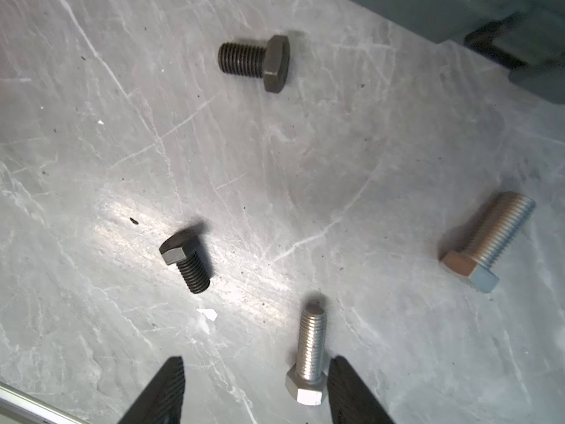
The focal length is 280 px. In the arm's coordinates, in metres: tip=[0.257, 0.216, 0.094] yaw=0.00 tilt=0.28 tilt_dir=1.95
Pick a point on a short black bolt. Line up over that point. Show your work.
Short black bolt: at (180, 248)
Where the gripper would land: (266, 270)
Error right in the image ≈ -0.046 m
Error up in the image ≈ 0.020 m
Image right, in the arm's axes = (cos(yaw), sin(yaw)) = (cos(0.00), sin(0.00)) = (1.000, 0.000)
Image up, in the arm's axes = (-sin(yaw), cos(yaw)) = (0.000, 1.000)
Move = error right × image right + error up × image up = -0.046 × (1.000, 0.000) + 0.020 × (0.000, 1.000) = (-0.046, 0.020) m
New position = tip + move = (0.257, 0.216) + (-0.046, 0.020) = (0.211, 0.236) m
Distance to move = √((-0.046)² + 0.020²) = 0.050 m
Lined up before the move (within 0.02 m)? 0.050 ≥ 0.02, so no
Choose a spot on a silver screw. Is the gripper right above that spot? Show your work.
Silver screw: at (307, 381)
Where the gripper would land: (266, 270)
Error right in the image ≈ 0.027 m
Error up in the image ≈ -0.058 m
Image right, in the arm's axes = (cos(yaw), sin(yaw)) = (cos(0.00), sin(0.00)) = (1.000, 0.000)
Image up, in the arm's axes = (-sin(yaw), cos(yaw)) = (0.000, 1.000)
Move = error right × image right + error up × image up = 0.027 × (1.000, 0.000) + (-0.058) × (0.000, 1.000) = (0.027, -0.058) m
New position = tip + move = (0.257, 0.216) + (0.027, -0.058) = (0.284, 0.158) m
Distance to move = √(0.027² + (-0.058)²) = 0.064 m
Lined up (within 0.02 m)? 0.064 ≥ 0.02, so no
